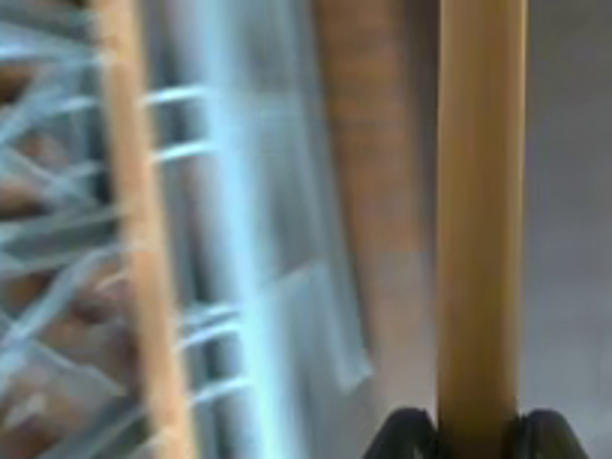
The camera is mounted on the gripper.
larger camera distance pixel (457, 133) or pixel (157, 454)	pixel (157, 454)
relative depth pixel (604, 304) wrt pixel (490, 109)	187 millimetres
camera depth of pixel (607, 373)	273 millimetres
point-to-point distance pixel (490, 109)–pixel (607, 148)	196 millimetres
sensor-to-pixel (349, 127) distance	276 millimetres
measured depth of pixel (607, 148)	267 millimetres
